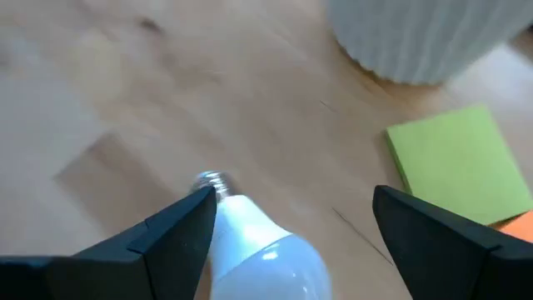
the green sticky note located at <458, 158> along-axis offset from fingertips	74 millimeters
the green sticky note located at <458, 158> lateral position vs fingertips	Right: 117 millimeters
